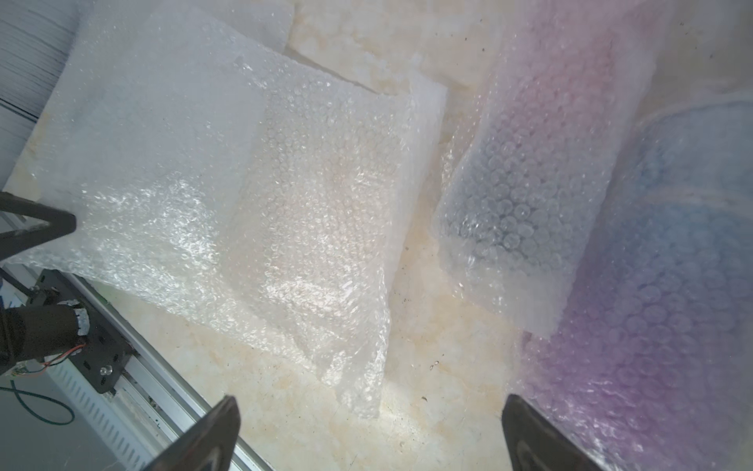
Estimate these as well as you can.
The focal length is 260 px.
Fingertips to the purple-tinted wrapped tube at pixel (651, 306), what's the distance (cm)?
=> 17.4
